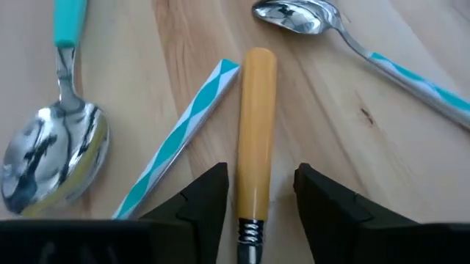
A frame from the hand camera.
- Are my fingertips within 8 centimeters of the teal-and-white patterned handle at (x=213, y=90)? Answer yes or no.
- Yes
- Are my fingertips within 30 centimeters of the slanting teal handle at (x=64, y=13)? Answer yes or no.
- Yes
- Are my fingertips within 20 centimeters of the spoon at (x=307, y=17)? Answer yes or no.
- Yes
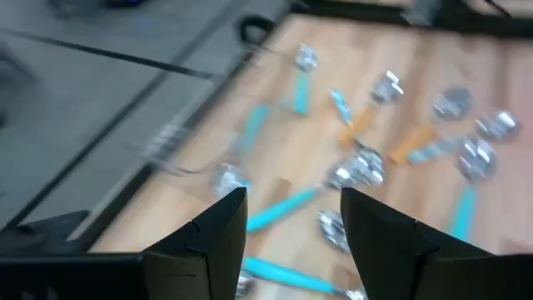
- Are my fingertips within 20 centimeters of the teal handle at (x=261, y=220)? Answer yes or no.
- No
- Are my fingertips within 50 centimeters of the orange handle at (x=422, y=137)? Answer yes or no.
- Yes
- Are my fingertips within 50 centimeters of the silver spoon at (x=476, y=161)? Answer yes or no.
- Yes
